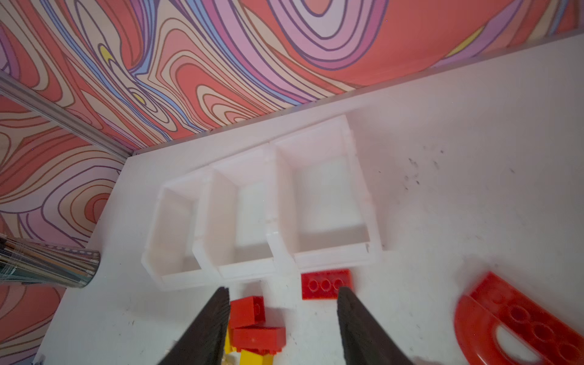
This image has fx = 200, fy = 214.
How far away does point (191, 41) sit from the point where this was shot?
Its depth is about 391 mm.
Point (410, 93) and point (327, 96): which one is nearer to the camera?
Point (410, 93) is closer to the camera.
I need to know if point (245, 217) is closer than 210 mm to the camera.
no
Tell me how far into the scene point (259, 297) sits, measured from the camera.
Around 297 mm.
Depth of point (253, 180) from the viewer?
It's about 398 mm away.
